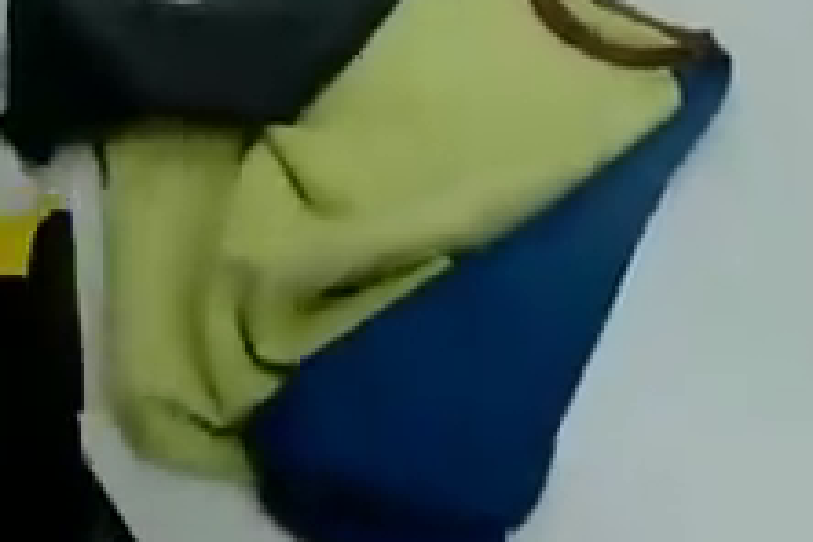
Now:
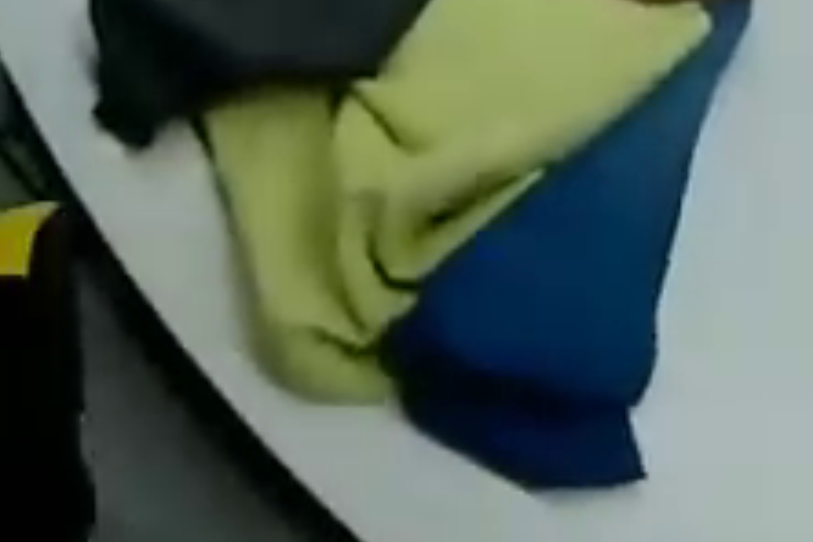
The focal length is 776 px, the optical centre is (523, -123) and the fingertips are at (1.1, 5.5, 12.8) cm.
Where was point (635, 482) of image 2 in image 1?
out of view
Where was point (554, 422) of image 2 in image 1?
[419, 540]
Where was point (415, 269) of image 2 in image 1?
[291, 351]
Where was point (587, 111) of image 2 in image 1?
[522, 188]
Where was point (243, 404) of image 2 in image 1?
[99, 465]
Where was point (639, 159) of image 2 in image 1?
[571, 249]
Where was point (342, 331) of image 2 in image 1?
[200, 407]
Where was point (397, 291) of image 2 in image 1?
[266, 373]
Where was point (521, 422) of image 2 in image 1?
[383, 535]
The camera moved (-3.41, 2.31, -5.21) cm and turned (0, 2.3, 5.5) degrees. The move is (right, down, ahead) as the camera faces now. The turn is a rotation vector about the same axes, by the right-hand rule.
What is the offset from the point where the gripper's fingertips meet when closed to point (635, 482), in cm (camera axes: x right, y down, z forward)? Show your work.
Same point in image 1: out of view, so can't triangulate
Depth ≈ 23.4 cm
Right of the camera ≈ 4.4 cm
Down from the camera ≈ 23.8 cm
Offset = (right, down, depth) − fingertips = (4.4, 23.8, 23.4) − (1.1, 5.5, 12.8) = (3.3, 18.3, 10.6) cm
Would the fingertips close on that exact spot? no
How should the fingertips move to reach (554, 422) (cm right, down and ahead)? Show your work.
Same point in image 1: (419, 540)
Lens distortion: too large to triangulate
Depth ≈ 24.8 cm
Right of the camera ≈ 1.2 cm
Down from the camera ≈ 21.3 cm
Offset = (right, down, depth) − fingertips = (1.2, 21.3, 24.8) − (1.1, 5.5, 12.8) = (0.1, 15.8, 12.0) cm
Would the fingertips close on that exact spot? no
